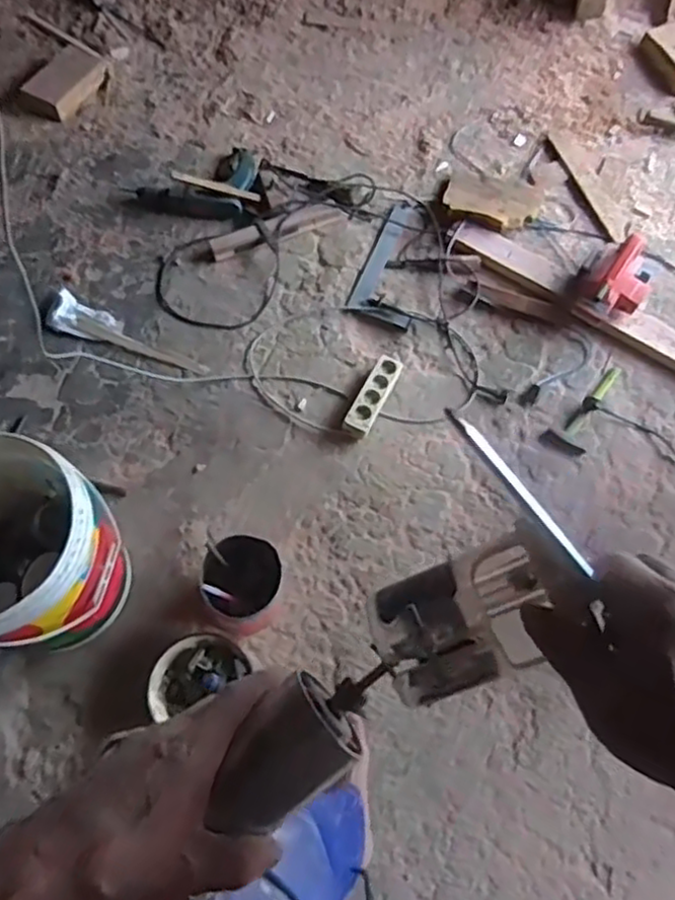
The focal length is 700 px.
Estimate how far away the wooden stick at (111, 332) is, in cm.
158.8
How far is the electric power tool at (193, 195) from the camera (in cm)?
175.9
